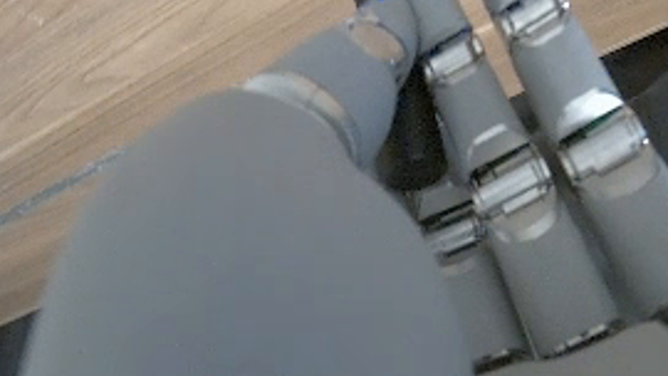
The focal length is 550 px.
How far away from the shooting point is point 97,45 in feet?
1.608

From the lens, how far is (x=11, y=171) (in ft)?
2.080

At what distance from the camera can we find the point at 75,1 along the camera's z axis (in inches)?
17.56

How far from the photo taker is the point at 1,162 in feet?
2.009

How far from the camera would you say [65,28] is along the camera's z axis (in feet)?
1.539

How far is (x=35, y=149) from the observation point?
1.984 ft

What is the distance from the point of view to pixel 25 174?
2.112 feet

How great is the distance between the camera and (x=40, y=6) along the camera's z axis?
1.459ft
